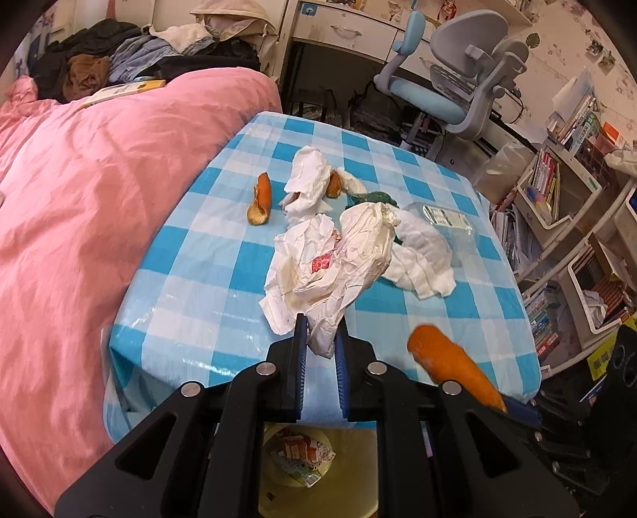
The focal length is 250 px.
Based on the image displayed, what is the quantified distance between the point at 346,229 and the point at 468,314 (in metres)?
0.218

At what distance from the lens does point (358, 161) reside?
39.1cm

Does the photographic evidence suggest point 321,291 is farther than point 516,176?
No

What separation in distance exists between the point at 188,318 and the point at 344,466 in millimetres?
466

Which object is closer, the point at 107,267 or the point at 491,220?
the point at 107,267

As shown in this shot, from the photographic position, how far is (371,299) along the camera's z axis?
226 millimetres

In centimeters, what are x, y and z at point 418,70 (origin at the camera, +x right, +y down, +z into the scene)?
(45.2, -83.8, 77.9)

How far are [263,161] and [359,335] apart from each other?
25.9cm

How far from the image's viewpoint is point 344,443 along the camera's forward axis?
0.405m

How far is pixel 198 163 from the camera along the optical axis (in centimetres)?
28.0

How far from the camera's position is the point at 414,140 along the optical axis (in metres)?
1.230

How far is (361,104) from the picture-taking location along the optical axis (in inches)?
48.93

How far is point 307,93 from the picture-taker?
1.278 m

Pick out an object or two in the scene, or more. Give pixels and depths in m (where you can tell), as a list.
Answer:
- pink bed (80,218)
- printed wrapper (299,453): 0.395 m
- crumpled white paper wrapper (339,271): 0.114 m
- clear plastic bottle (445,218)
- blue-grey office chair (458,80): 0.552 m
- white tissue (307,183): 0.241 m

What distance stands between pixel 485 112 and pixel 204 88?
799 millimetres

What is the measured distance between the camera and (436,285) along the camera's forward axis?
0.249 m

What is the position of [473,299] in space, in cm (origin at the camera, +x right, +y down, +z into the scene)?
(19.8, 5.1, 26.1)
